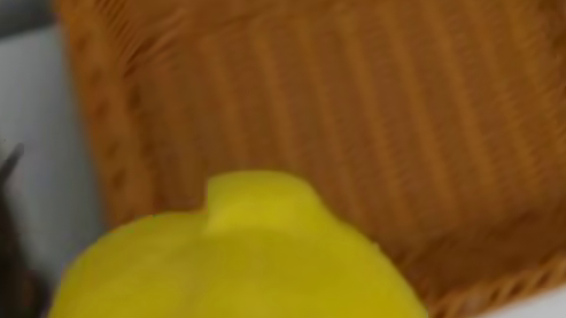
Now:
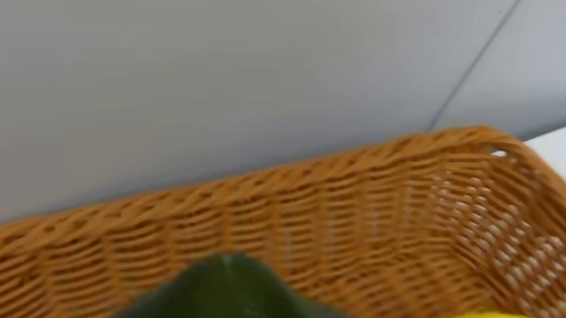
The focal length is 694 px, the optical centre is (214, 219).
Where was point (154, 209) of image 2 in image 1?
out of view
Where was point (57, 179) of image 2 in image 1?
out of view
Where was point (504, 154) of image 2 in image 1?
out of view
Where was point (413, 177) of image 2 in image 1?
out of view
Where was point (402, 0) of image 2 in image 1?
out of view
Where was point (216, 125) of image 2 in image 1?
out of view
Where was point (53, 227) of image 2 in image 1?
out of view
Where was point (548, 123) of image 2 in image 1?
out of view
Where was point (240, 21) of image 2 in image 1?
out of view
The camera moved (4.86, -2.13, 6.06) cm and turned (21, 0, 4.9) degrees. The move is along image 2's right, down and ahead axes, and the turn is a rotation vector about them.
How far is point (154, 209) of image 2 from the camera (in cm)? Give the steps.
Match in image 1: out of view, so can't triangulate
Estimated depth ≈ 31.1 cm
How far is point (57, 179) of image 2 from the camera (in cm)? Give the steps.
Match in image 1: out of view, so can't triangulate
Estimated depth ≈ 32.2 cm
